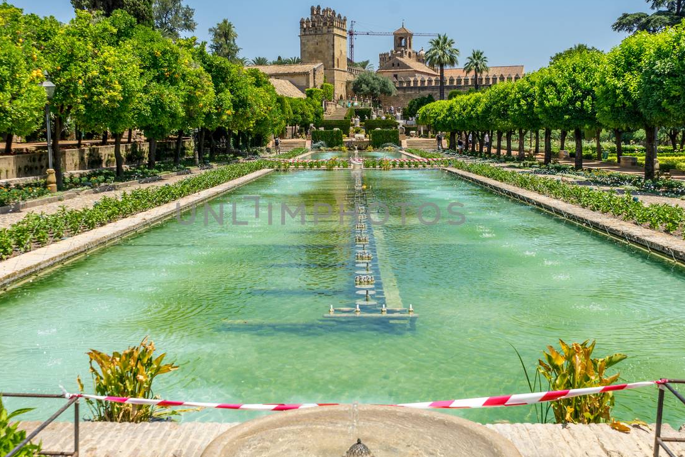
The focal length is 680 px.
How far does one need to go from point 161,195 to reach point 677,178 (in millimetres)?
22769

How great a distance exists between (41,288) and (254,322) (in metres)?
4.19

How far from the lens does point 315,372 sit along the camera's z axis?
7632 mm

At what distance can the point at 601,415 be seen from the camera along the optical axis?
584cm

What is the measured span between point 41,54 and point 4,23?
3.41m

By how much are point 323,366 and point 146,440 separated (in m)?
2.94

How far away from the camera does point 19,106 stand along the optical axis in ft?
58.9

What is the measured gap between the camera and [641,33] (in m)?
29.7

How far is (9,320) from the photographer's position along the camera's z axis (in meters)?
9.54

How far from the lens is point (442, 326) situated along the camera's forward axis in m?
9.43

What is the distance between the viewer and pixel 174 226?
18.2m

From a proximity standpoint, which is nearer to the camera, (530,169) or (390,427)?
(390,427)

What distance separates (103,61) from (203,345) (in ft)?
61.6

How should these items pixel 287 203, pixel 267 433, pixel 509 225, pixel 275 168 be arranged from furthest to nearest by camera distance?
pixel 275 168 > pixel 287 203 > pixel 509 225 > pixel 267 433

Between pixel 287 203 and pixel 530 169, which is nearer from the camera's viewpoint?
pixel 287 203

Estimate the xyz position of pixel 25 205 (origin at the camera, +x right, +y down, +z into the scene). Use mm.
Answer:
(-9550, -699, 20142)

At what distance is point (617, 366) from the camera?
26.7 ft

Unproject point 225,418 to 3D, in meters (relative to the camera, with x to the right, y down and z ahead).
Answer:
(-1.12, 1.81, 6.51)

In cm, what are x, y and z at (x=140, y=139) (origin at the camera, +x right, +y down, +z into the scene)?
(-1471, -646, 4898)

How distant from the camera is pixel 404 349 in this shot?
8449 millimetres

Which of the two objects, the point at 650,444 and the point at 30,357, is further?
the point at 30,357

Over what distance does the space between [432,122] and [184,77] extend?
47.8 meters

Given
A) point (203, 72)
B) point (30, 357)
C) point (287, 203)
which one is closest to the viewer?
point (30, 357)
